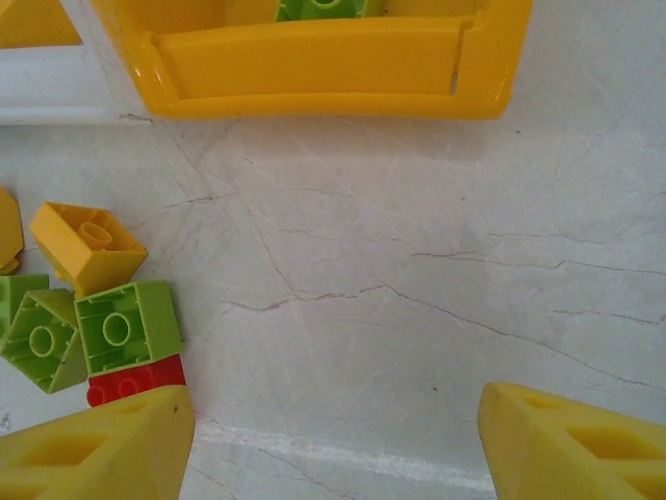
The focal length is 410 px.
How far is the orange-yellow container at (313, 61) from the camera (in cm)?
12.2
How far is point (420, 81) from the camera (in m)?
0.117
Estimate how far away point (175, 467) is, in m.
0.084
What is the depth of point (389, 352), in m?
0.154
